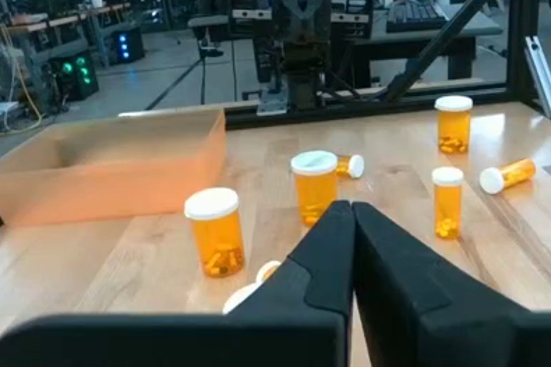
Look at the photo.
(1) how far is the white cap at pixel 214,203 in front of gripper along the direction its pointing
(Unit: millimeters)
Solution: About 240 millimeters.
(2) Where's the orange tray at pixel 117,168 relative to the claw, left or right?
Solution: I'd say left.
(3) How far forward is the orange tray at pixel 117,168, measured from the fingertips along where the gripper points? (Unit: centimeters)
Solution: Approx. 34.6 centimeters.
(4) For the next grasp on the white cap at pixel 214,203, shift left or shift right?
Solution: The answer is left.
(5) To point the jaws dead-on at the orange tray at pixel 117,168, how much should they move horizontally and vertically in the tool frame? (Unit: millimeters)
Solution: You'd move 219 millimeters left and 131 millimeters down.
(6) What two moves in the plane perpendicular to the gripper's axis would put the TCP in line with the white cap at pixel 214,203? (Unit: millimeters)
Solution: It's 93 millimeters left and 118 millimeters down.
